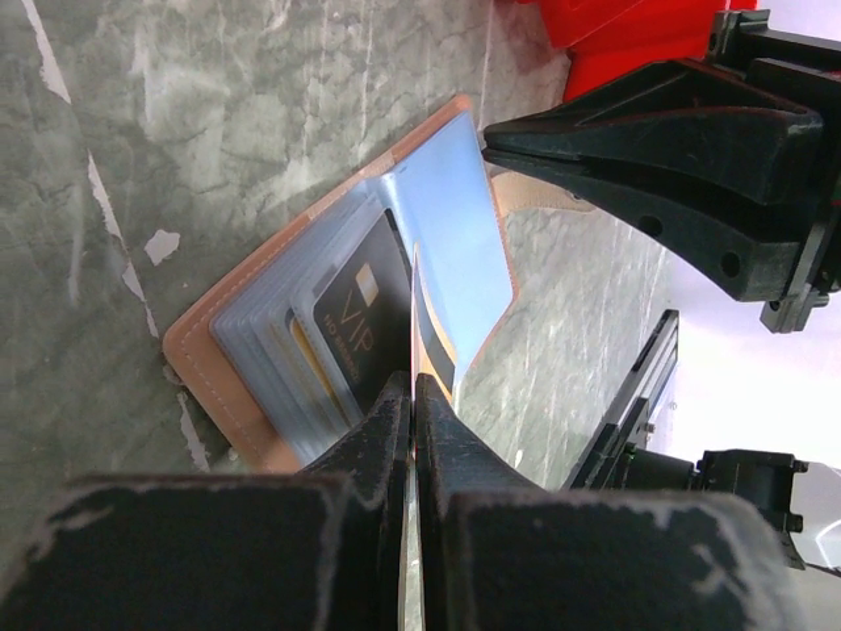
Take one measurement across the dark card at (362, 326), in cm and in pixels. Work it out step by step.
True span ≈ 4.9 cm
Edge pixels: (362, 241), (362, 410)
Span in pixels = 410 − 241 = 169 px
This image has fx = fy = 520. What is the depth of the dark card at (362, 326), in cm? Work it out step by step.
Distance = focal length × true span / span in pixels = 520 × 4.9 / 169 = 15.1 cm
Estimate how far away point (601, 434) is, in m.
0.452
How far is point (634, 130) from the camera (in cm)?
16.7
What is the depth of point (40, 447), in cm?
10.5
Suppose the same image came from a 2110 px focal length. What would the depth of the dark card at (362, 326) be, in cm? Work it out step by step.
Distance = focal length × true span / span in pixels = 2110 × 4.9 / 169 = 61.2 cm
